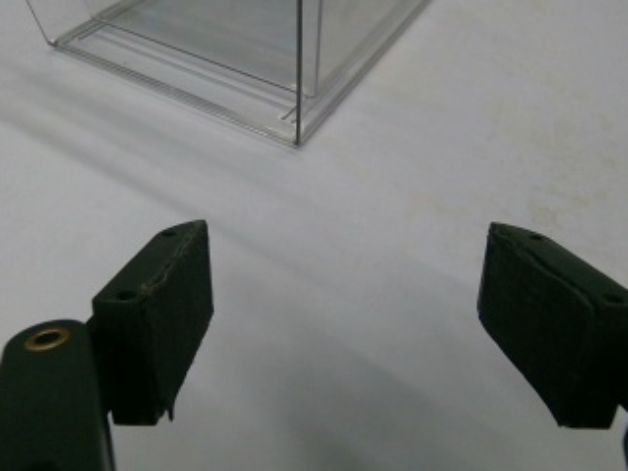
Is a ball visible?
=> No
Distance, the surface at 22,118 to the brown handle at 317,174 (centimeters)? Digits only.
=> No brown handle visible
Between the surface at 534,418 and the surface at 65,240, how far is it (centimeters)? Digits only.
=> 17.0
